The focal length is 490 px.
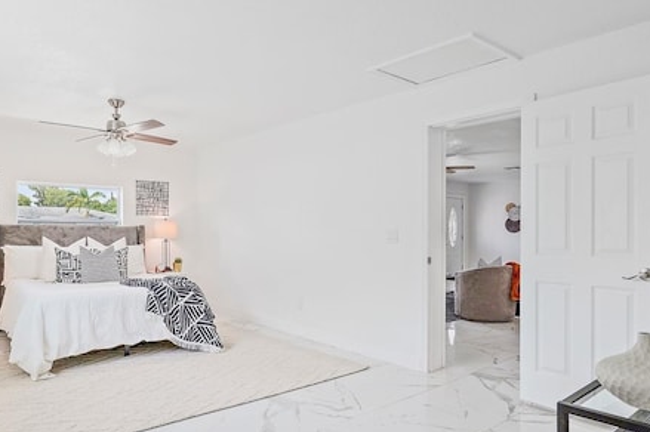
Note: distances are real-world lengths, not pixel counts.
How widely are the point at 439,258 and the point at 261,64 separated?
7.00 ft

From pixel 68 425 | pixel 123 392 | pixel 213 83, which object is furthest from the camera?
pixel 213 83

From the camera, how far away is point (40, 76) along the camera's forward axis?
142 inches

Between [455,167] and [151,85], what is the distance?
4.89 meters

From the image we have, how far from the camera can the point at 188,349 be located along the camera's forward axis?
448cm

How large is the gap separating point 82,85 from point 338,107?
230 centimetres

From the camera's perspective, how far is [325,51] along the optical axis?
333 centimetres

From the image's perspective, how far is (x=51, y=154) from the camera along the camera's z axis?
568cm

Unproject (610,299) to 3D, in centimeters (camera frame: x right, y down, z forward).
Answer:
(167, 50, 304)

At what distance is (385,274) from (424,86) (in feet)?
5.33

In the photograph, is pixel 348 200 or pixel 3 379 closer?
pixel 3 379

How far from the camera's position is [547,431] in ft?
9.51

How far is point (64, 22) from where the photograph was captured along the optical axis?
2723mm

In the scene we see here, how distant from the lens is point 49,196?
18.6 feet

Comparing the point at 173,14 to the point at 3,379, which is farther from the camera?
the point at 3,379

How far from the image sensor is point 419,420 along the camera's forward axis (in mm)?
2970

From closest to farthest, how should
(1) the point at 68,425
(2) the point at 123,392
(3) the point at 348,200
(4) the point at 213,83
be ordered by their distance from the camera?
(1) the point at 68,425 < (2) the point at 123,392 < (4) the point at 213,83 < (3) the point at 348,200

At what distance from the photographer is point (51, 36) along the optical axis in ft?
9.49

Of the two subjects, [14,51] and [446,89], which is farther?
[446,89]

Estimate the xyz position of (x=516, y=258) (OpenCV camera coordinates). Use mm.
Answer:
(3926, 892, 10551)

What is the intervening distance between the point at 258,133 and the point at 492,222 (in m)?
6.70

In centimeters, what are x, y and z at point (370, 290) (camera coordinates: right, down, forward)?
(41, 69, 454)

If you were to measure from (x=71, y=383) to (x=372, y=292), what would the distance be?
8.58ft
